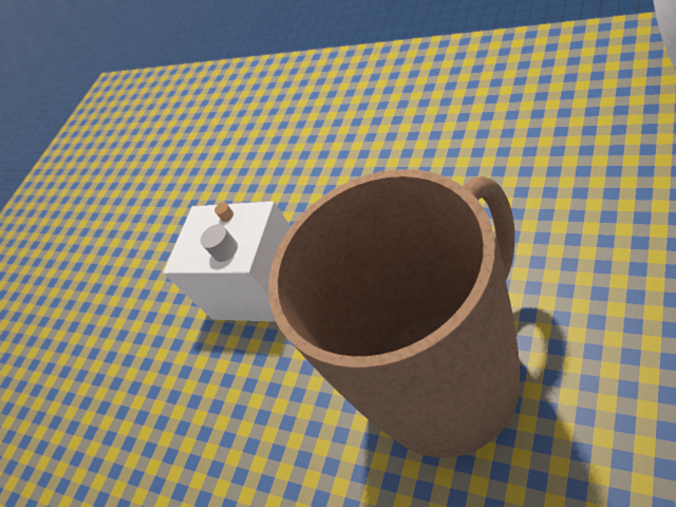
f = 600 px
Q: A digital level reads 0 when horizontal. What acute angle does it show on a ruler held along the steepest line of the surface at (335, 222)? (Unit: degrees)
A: 90
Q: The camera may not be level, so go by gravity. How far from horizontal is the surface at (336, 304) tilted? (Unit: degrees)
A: 88
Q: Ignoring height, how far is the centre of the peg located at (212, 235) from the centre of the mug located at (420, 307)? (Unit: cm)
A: 14
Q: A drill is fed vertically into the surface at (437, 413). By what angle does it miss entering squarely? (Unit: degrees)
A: 88
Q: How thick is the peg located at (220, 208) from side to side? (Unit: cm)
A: 1
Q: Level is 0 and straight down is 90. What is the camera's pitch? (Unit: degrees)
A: 48
